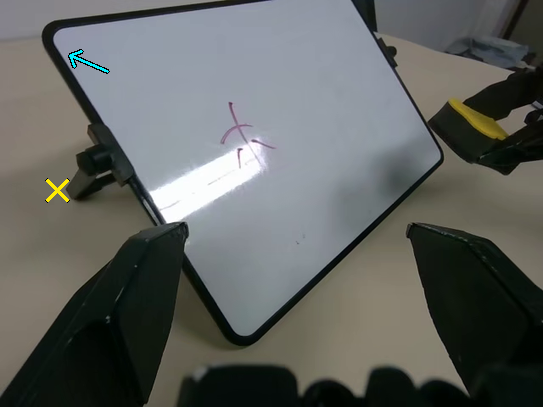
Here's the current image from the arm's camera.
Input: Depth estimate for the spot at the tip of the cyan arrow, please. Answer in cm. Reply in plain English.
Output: The depth of the spot at the tip of the cyan arrow is 16.3 centimetres.
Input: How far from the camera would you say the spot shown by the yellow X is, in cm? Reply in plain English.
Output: In this image, the depth of the spot shown by the yellow X is roughly 26.0 centimetres.
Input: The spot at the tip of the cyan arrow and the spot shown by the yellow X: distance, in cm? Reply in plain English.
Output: The straight-line distance between the spot at the tip of the cyan arrow and the spot shown by the yellow X is 13.4 centimetres.
